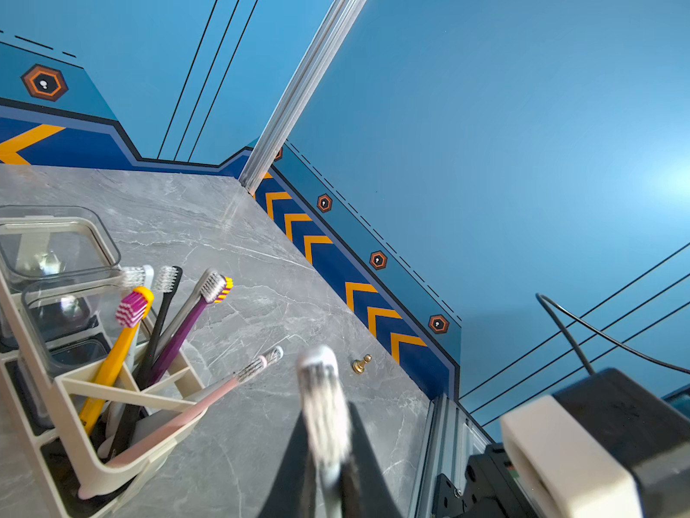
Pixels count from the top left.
Operator: checking depth order, the point at (524,200) or the point at (39,72) nearer the camera?
Robot: the point at (39,72)
Operator: Quick sanity check: the point at (288,417) more than 54 cm out from the camera? Yes or no?
Robot: no
Operator: i need the depth for the point at (390,485)
Robot: 44.0 cm
Operator: Let me know the depth of the point at (50,304).
Robot: 22.0 cm
Operator: Camera-to-point at (249,390) range?
Robot: 39.0 cm
